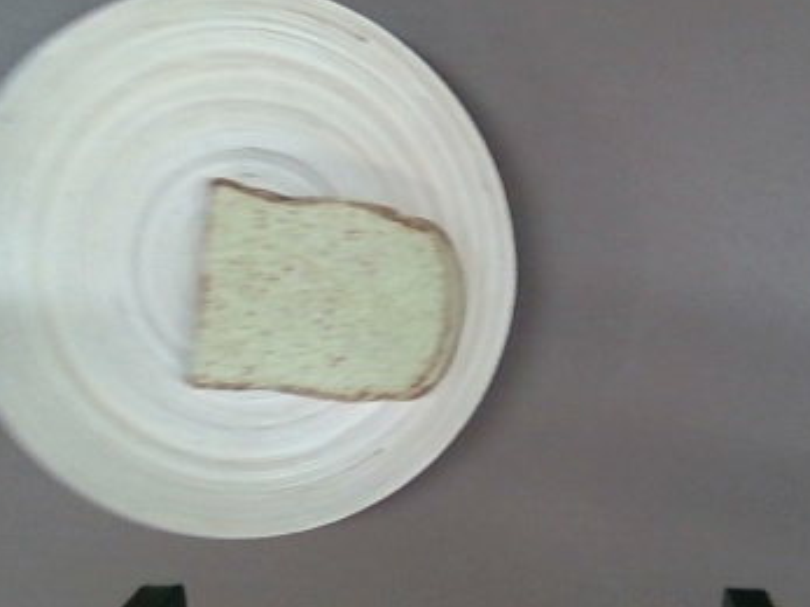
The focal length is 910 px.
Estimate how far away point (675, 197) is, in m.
0.540
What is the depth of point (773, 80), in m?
0.537
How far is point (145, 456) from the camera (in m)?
0.519
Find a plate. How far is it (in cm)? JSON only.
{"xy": [85, 241], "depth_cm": 50.5}
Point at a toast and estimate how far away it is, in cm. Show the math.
Pixel: (327, 295)
Endpoints: (200, 283), (462, 314)
Apparent size = √((462 − 200)² + (314 − 283)²) = 264 px
Actual size ≈ 14.7 cm
Depth = focal length × actual size / apparent size = 910 × 14.7 / 264 = 50.7 cm
